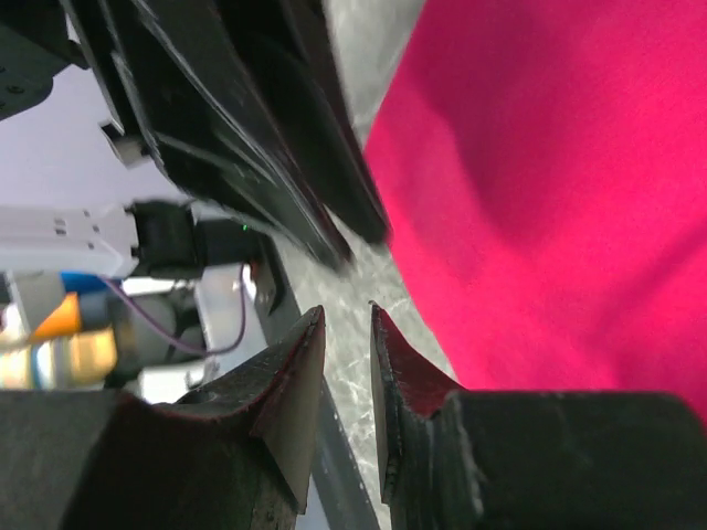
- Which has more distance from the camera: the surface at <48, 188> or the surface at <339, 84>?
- The surface at <48, 188>
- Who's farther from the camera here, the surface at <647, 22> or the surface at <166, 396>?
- The surface at <166, 396>
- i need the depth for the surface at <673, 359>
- 13.3 centimetres
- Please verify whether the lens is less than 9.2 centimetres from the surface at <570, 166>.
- No
